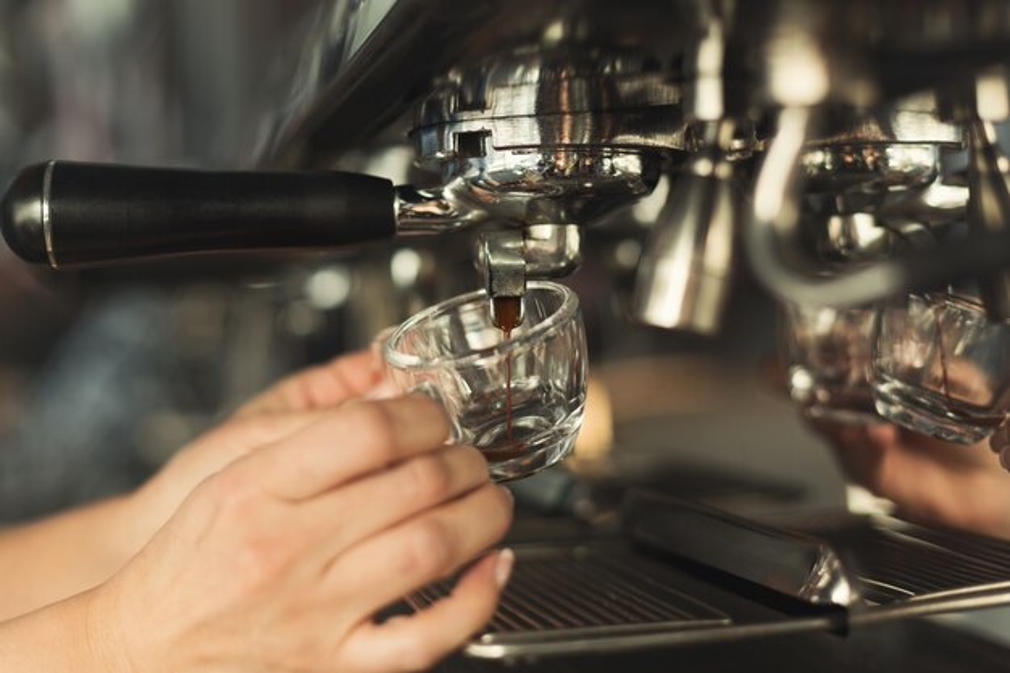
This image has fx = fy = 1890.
closest between the spot at (702, 91) and the spot at (37, 573) - the spot at (702, 91)
the clear glass espresso cup at pixel (500, 375) depth from viewpoint - 58.3 cm
the spot at (342, 434) depth estimate - 53.5 cm
lens-to-spot at (591, 7) distance - 49.5 cm
3D dist the clear glass espresso cup at pixel (500, 375) to the spot at (37, 573) - 37.4 cm
point-to-point distance the spot at (702, 91)–the spot at (342, 434) - 14.6 cm
